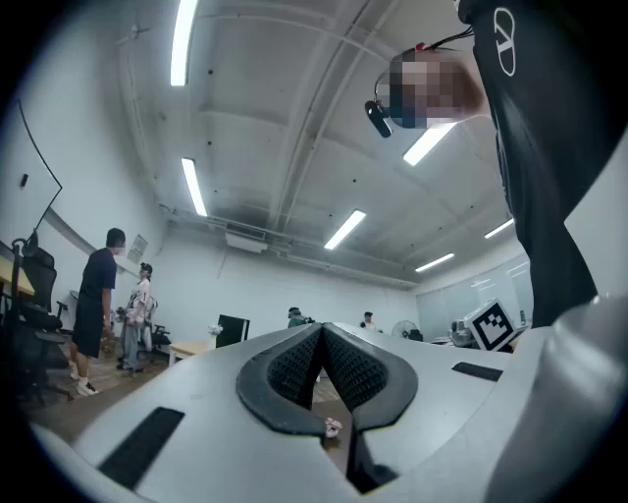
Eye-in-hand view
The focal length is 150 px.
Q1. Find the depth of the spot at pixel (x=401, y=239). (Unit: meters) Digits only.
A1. 4.12

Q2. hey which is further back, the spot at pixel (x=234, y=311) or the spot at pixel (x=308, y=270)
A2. spot at pixel (x=308, y=270)

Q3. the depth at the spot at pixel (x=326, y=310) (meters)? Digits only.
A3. 3.77

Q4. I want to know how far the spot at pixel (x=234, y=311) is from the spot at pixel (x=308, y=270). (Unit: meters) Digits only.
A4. 2.17

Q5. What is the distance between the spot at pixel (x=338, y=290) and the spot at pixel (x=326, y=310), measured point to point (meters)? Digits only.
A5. 0.71

